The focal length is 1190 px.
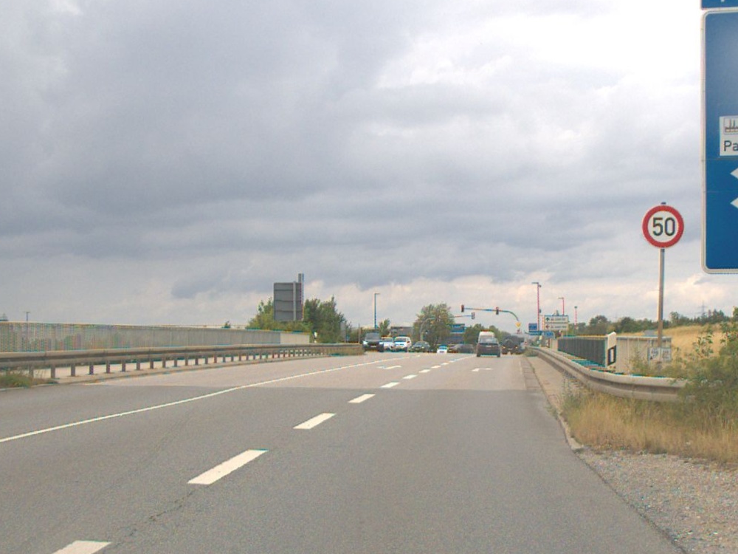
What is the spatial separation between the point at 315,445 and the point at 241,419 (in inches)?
148

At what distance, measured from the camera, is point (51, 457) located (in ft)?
42.0

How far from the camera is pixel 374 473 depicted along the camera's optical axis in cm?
1190

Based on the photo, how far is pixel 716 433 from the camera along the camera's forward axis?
13619mm

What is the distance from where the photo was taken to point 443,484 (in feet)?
36.6

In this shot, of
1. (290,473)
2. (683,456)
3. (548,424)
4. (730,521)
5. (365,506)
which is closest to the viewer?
(730,521)

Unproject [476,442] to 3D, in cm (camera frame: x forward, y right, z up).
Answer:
(1496, 136, -199)

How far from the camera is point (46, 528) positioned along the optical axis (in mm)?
8492

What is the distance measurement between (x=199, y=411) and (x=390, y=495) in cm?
974

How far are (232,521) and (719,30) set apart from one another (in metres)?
10.9

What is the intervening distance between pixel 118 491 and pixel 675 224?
935 cm

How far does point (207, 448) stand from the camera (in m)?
13.9

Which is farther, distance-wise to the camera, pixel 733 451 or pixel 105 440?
pixel 105 440

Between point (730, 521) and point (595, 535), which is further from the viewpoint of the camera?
point (730, 521)

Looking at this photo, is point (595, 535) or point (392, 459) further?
point (392, 459)

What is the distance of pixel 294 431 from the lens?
16.3 m

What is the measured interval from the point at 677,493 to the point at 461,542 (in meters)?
3.56

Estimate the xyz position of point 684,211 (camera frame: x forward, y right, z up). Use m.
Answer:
(16.70, 4.42, 0.87)

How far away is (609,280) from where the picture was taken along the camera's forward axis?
1676 cm

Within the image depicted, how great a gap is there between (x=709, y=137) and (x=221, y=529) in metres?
10.6

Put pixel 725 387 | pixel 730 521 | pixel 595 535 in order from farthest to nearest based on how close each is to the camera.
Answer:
pixel 725 387 > pixel 730 521 > pixel 595 535

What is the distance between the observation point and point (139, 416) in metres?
18.7

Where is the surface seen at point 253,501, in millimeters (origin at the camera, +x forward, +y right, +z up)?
(10011, -974, -1800)
